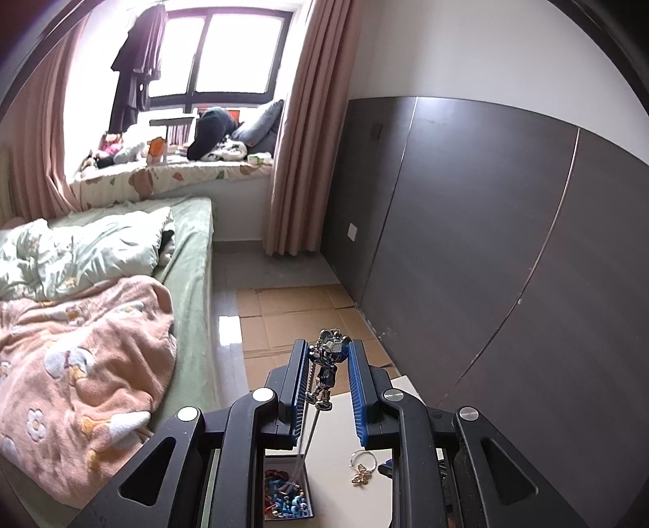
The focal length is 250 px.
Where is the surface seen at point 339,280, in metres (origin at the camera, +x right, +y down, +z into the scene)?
(0.087, -0.010, 1.688)

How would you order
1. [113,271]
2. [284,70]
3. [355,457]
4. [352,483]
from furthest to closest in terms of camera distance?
[284,70] > [113,271] > [355,457] > [352,483]

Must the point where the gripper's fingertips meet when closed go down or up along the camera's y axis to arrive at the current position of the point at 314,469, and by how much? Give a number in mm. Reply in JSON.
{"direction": "down", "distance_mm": 299}

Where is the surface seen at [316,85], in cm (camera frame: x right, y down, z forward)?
(-5.5, -114.9, 113.0)

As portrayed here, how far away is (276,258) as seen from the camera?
5.855ft

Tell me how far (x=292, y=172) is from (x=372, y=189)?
517 millimetres

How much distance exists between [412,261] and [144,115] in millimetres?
2580

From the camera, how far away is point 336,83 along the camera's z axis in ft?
3.858

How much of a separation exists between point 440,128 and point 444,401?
3.538 ft

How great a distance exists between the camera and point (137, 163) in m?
1.286

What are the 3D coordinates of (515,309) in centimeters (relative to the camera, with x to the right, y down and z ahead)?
(56.1, 8.1, 58.4)

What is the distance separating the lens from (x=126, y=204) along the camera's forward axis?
114.3cm

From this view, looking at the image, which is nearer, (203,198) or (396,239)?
(396,239)

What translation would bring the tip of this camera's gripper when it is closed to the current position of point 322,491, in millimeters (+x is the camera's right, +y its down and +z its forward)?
(-6, 326, 190)

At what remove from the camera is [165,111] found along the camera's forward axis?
1.586 metres

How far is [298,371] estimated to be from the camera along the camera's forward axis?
9.4 centimetres

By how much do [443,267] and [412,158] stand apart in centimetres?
49.5

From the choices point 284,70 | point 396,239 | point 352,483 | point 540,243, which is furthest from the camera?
point 284,70

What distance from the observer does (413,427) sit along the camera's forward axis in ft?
0.198

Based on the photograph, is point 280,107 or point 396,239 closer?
point 396,239

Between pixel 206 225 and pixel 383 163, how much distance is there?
0.929 meters

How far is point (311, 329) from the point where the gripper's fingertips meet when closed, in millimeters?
1168

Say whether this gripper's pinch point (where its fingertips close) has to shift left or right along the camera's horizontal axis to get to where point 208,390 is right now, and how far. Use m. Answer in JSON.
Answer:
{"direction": "left", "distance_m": 0.255}

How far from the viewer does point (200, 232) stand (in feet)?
3.302

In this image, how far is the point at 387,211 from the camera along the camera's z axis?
1.152m

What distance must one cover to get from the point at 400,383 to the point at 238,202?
4.899ft

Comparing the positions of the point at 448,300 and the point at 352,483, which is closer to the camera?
the point at 352,483
